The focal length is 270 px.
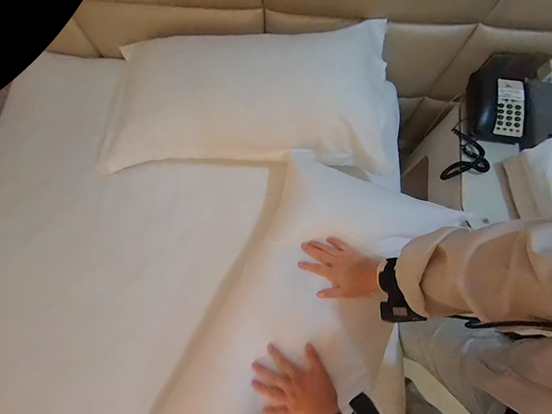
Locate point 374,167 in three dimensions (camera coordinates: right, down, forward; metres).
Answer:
(0.266, -0.106, 0.735)

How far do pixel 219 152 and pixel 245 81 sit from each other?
0.217m

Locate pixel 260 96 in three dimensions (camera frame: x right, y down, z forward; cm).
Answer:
(-4.6, -31.6, 77.6)

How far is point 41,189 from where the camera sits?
0.772 meters

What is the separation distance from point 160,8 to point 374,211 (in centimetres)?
86.2

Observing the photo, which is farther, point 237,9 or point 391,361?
point 237,9

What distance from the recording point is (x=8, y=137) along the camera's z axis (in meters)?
0.864

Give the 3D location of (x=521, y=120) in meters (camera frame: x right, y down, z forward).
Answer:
(0.719, -0.253, 0.796)

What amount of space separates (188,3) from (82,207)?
67.1 centimetres

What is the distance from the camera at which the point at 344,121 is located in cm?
69.6

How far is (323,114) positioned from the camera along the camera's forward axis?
0.696 meters

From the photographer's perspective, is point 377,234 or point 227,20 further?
point 227,20

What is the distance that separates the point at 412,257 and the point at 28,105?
1215 mm

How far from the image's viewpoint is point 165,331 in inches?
27.86

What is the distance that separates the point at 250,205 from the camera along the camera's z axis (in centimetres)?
86.9

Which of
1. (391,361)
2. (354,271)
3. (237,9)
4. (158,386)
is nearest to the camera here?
(354,271)

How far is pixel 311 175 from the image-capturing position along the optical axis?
0.675 m

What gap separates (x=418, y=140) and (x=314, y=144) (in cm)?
76.2

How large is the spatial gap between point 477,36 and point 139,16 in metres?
1.038

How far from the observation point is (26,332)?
57.0cm

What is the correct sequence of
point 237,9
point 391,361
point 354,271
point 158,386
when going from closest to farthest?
point 354,271, point 158,386, point 391,361, point 237,9

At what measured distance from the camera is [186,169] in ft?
2.790
